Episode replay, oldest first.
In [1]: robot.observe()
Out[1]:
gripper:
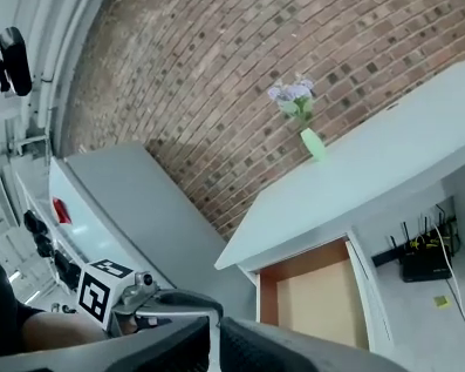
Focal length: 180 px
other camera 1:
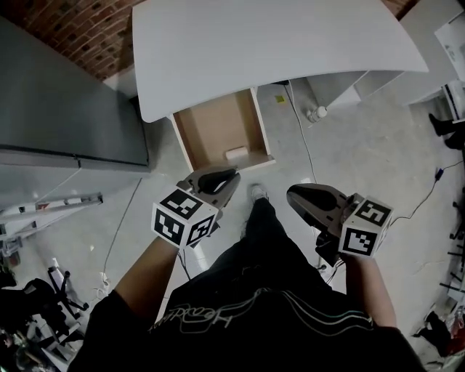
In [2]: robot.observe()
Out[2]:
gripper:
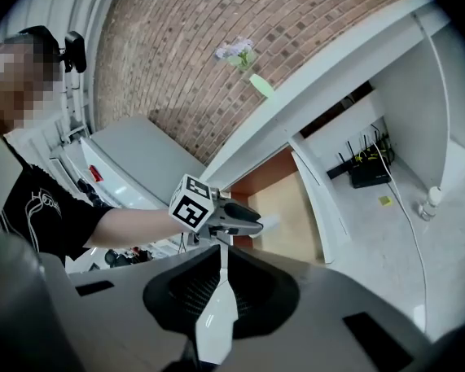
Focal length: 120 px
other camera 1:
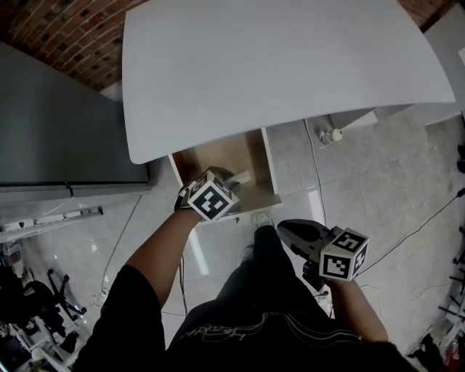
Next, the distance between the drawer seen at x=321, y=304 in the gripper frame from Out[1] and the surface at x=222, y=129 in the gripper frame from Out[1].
Approx. 35.7 inches
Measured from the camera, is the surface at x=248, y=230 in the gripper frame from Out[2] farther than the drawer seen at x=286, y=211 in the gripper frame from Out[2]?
No
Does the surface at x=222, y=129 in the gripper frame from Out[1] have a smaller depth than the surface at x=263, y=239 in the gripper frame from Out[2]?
No
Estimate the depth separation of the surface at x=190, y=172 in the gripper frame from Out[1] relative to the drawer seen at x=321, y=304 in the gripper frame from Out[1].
Approx. 28.1 inches
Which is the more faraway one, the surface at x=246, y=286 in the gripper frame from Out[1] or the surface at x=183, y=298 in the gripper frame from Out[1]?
The surface at x=246, y=286 in the gripper frame from Out[1]
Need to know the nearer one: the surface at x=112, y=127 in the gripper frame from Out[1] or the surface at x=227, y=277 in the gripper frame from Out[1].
The surface at x=227, y=277 in the gripper frame from Out[1]
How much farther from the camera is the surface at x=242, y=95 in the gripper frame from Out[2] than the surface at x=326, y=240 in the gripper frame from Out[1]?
11.0 inches
